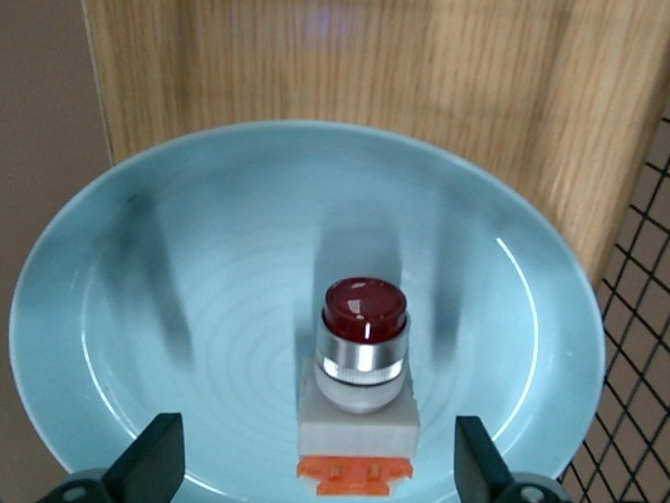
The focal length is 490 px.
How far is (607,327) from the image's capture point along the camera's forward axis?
0.514 ft

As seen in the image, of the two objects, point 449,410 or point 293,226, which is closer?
point 293,226

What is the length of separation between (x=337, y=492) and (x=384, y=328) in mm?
62

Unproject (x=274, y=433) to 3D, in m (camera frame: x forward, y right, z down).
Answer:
(0.192, -0.024, 0.072)

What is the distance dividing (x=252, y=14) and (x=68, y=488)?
4.72 inches

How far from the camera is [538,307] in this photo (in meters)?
0.154

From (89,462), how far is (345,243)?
12.3 centimetres

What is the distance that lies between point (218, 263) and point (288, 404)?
64mm

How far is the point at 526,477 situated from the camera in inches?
5.64

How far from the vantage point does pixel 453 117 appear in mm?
135

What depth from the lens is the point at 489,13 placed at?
0.123m

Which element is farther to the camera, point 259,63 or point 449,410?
point 449,410

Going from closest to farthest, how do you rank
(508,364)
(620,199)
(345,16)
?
(345,16)
(620,199)
(508,364)

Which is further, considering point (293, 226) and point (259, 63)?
point (293, 226)

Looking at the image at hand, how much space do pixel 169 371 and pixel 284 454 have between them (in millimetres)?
59

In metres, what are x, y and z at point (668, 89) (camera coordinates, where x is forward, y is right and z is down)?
(0.131, 0.092, -0.044)

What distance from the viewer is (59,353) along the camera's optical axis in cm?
16.0

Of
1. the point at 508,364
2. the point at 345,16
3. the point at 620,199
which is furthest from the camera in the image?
the point at 508,364

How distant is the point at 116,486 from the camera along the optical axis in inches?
4.55

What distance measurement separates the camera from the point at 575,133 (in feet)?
0.449

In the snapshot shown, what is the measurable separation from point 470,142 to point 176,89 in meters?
0.083

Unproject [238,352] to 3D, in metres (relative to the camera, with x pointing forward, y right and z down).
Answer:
(0.173, -0.034, 0.036)

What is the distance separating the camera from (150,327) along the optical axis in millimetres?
168
